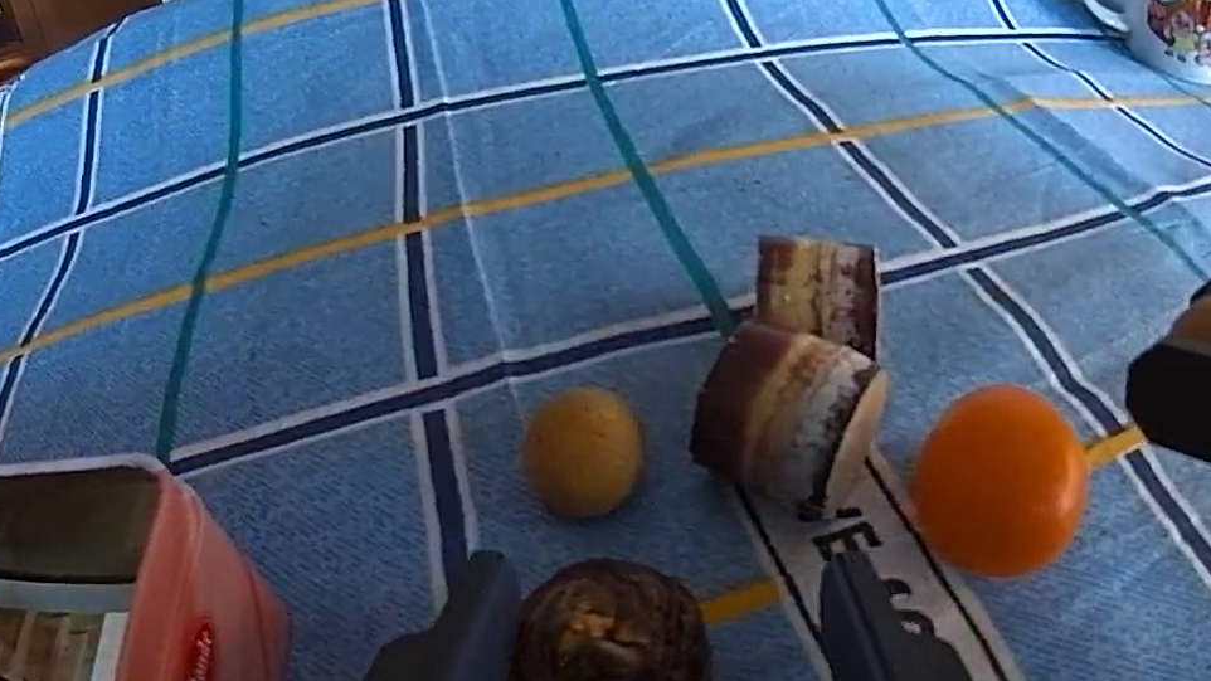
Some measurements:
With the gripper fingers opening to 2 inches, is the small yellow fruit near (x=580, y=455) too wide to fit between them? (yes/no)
No
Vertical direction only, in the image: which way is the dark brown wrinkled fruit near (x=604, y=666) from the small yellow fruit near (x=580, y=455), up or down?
Down
